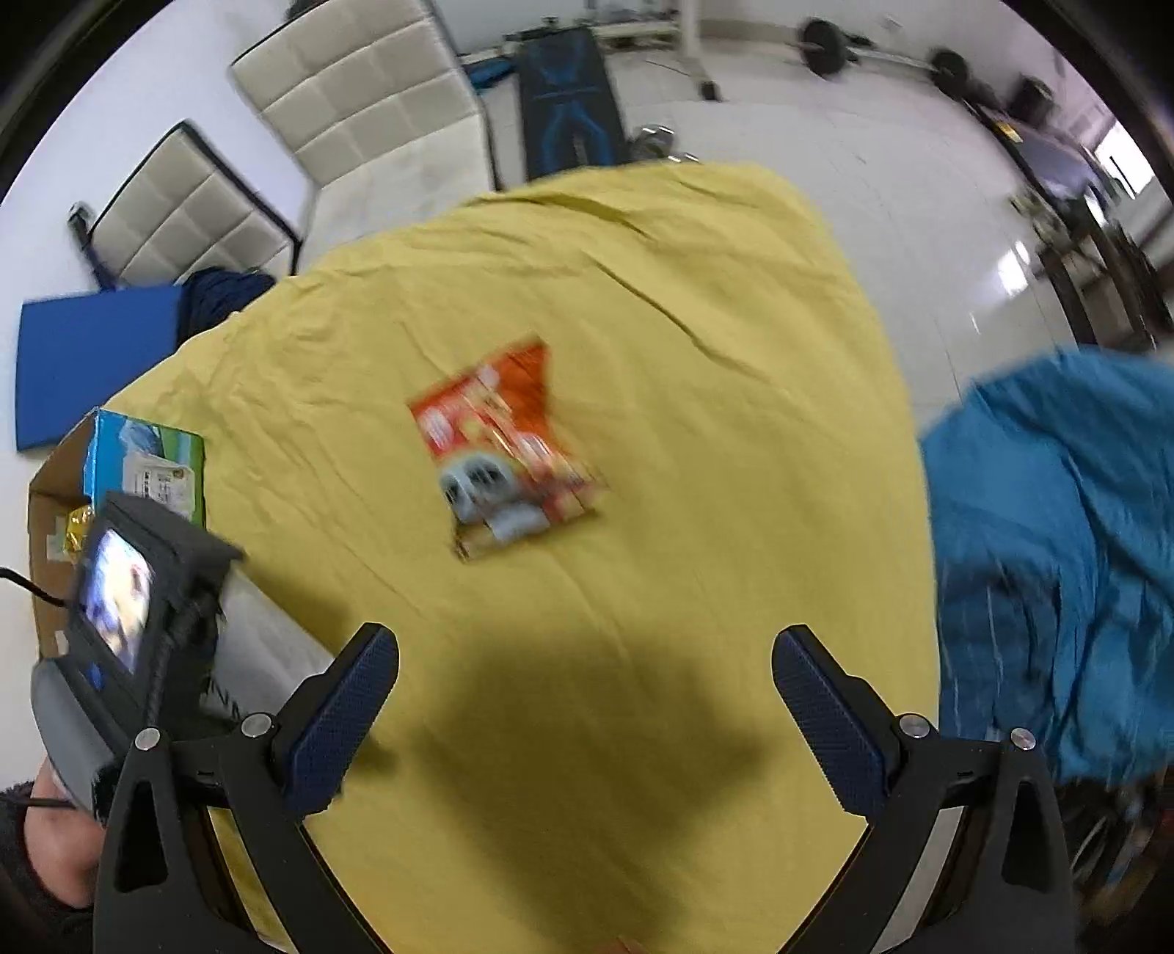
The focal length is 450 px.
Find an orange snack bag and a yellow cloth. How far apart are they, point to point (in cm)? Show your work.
Orange snack bag: pixel (507, 478), depth ≈ 17.5 cm
Yellow cloth: pixel (585, 759), depth ≈ 19.4 cm
Difference in the image plane ≈ 13.8 cm
Depth difference = 19.4 - 17.5 = 1.9 cm
Straight-line distance = √(difference in the image plane² + depth difference²) = √(13.8² + 1.9²) = 13.9 cm
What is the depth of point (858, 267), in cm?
88.1
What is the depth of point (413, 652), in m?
0.218
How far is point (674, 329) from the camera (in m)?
0.205
